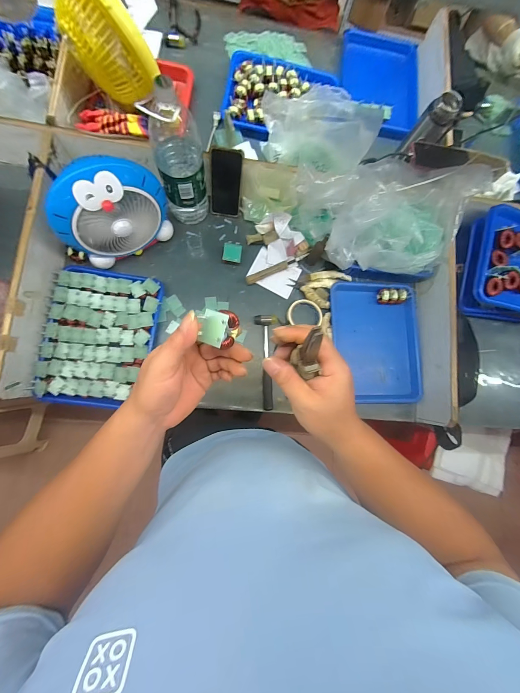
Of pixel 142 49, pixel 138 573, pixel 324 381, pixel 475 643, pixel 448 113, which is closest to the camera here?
pixel 475 643

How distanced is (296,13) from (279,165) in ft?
2.917

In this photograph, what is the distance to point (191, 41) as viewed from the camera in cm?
84.0

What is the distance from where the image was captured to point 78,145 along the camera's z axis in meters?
0.659

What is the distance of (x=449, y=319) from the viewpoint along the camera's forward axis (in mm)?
686

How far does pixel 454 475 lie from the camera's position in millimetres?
1004

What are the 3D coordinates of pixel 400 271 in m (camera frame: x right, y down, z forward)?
(0.362, -0.194, 0.702)

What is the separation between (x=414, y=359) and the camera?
767 mm

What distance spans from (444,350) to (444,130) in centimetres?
58.3

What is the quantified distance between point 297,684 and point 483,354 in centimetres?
92.5

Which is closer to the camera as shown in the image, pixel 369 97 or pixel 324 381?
pixel 324 381

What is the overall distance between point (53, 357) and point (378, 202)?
79.5 centimetres

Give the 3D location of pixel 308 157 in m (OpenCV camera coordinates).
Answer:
(0.128, -0.502, 0.722)

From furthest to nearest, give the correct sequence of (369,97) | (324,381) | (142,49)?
(369,97), (142,49), (324,381)

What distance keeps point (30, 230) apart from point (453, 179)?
96.2cm

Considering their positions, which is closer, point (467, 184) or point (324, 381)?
point (324, 381)

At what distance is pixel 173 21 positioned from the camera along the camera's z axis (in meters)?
0.830

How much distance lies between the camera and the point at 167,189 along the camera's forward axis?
0.640 metres

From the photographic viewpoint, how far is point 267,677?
0.585 feet

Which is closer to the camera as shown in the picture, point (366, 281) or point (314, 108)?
point (314, 108)

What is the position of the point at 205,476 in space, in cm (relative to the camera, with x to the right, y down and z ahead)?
(-6.6, 15.7, 32.8)

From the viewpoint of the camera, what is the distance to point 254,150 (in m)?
0.811

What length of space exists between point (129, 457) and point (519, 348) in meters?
1.140
